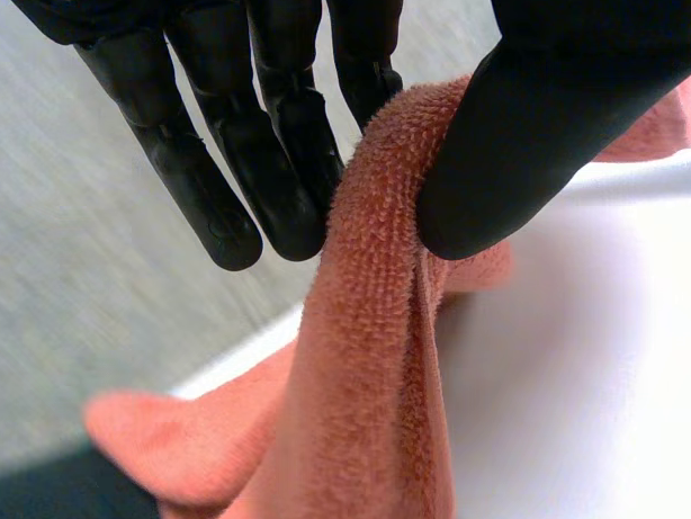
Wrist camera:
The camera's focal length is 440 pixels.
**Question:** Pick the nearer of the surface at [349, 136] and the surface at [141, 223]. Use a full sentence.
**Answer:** Measured from the camera, the closer of the surface at [349, 136] and the surface at [141, 223] is the surface at [141, 223].

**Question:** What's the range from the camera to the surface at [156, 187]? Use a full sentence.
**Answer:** The range from the camera to the surface at [156, 187] is 22.4 inches.

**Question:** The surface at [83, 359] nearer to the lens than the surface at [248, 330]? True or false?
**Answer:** True.

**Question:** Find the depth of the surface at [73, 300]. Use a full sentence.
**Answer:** The distance between the lens and the surface at [73, 300] is 21.2 inches.

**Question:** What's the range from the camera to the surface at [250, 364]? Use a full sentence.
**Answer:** The distance from the camera to the surface at [250, 364] comes out to 23.3 inches.

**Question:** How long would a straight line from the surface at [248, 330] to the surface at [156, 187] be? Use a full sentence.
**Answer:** The distance from the surface at [248, 330] to the surface at [156, 187] is 9.1 inches.

